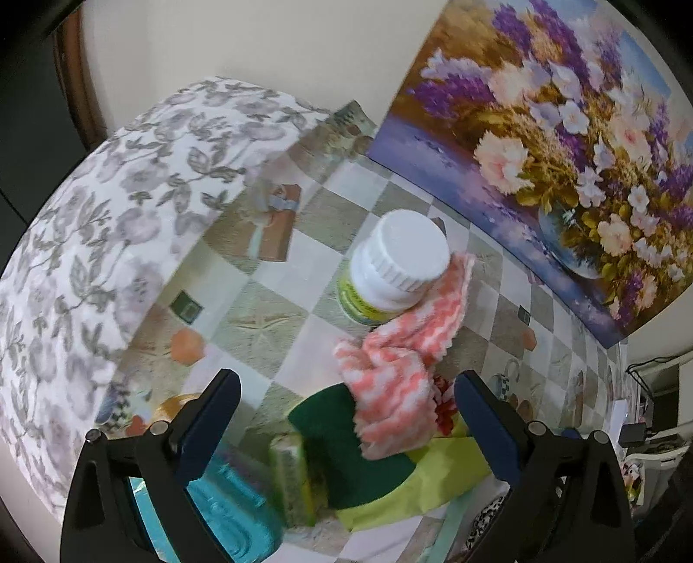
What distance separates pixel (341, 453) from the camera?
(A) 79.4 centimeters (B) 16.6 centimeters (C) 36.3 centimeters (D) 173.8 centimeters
(B)

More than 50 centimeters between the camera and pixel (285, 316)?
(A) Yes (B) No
(B)

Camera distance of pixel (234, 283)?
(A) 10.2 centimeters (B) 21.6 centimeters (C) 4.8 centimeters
(B)

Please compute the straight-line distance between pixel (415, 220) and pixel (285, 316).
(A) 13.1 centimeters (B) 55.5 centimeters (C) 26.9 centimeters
(A)

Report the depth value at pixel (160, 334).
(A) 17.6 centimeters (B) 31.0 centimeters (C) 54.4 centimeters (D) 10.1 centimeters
(A)

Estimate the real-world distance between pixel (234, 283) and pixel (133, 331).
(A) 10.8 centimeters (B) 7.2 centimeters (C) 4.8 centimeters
(A)

